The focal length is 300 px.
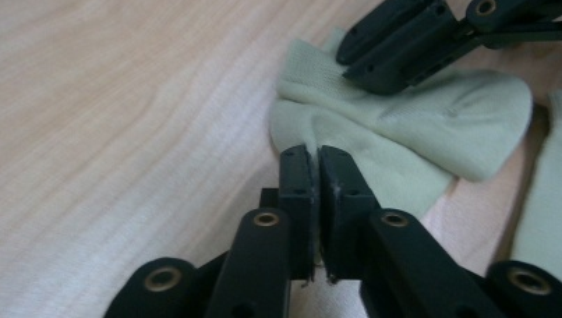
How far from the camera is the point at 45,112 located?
118 millimetres

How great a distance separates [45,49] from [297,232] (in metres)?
0.136

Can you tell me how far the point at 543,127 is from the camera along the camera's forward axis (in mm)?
136

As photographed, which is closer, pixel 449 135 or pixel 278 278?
pixel 278 278

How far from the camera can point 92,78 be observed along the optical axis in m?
0.126

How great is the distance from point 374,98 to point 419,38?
2.4 centimetres

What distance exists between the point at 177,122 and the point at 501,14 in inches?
4.45

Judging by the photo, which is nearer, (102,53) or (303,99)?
(303,99)

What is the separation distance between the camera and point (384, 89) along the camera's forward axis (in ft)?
0.342

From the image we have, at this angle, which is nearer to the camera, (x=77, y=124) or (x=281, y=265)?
(x=281, y=265)

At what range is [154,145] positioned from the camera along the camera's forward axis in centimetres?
11.6

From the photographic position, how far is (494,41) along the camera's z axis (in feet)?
0.300

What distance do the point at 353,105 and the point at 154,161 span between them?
0.250 feet

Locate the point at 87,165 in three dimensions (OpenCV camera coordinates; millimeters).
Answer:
(-71, 2, 110)

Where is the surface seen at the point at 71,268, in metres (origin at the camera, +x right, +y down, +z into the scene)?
(-0.067, 0.035, 0.096)

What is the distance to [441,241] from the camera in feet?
0.360

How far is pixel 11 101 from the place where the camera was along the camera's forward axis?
11.8 cm
